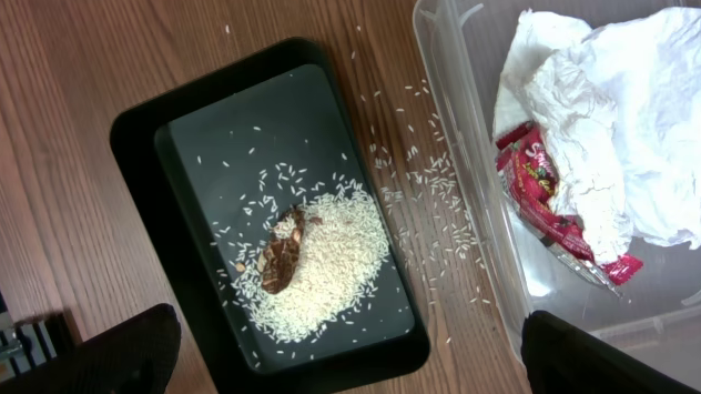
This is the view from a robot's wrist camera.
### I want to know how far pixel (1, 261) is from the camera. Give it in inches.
Maybe 14.2 in.

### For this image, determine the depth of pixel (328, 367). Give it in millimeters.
328 mm or so.

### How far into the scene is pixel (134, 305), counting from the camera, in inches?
Somewhere near 13.7 in.

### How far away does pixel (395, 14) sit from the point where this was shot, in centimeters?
Roughly 28.4 cm.

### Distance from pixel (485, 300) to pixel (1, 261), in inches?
It's about 18.4 in.

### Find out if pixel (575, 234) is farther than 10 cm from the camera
Yes

